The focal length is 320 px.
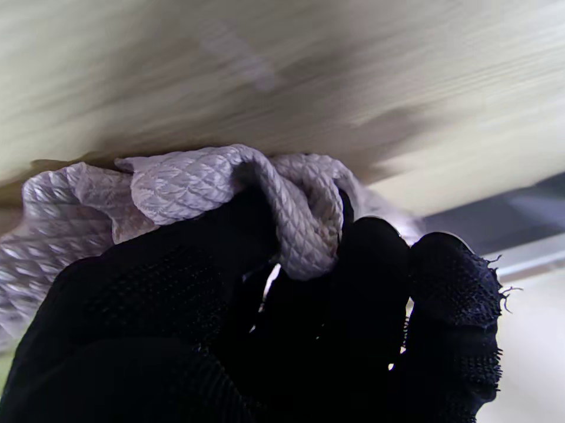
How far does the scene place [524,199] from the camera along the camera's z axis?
571 millimetres

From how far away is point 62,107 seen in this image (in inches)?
1.99

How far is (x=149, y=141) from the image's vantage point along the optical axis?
0.069m

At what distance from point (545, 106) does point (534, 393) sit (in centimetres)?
54.8

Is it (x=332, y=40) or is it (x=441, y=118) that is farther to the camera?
(x=441, y=118)

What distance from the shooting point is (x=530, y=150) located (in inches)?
9.67

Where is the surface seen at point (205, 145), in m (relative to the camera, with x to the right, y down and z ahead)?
(-0.020, -0.017, 0.082)

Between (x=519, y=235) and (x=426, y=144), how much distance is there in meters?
0.527

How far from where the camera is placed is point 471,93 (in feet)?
0.333

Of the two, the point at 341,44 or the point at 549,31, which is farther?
the point at 549,31

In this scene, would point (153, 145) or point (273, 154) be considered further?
point (273, 154)

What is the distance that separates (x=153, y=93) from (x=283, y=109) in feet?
0.100

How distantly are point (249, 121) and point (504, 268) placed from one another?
23.59 inches

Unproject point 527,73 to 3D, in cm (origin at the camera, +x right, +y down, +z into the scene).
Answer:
(6.9, -3.9, 10.0)

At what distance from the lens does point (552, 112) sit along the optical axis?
157mm

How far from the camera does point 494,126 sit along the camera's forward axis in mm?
150

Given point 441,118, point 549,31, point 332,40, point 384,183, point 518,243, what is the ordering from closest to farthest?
point 332,40, point 549,31, point 441,118, point 384,183, point 518,243

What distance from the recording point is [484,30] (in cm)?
6.9

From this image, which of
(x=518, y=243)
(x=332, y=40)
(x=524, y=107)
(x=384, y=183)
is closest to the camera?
(x=332, y=40)

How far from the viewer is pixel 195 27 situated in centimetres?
4.4

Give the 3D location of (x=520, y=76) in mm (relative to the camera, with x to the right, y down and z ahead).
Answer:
(68, -39, 101)

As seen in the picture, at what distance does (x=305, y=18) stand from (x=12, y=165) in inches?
2.53
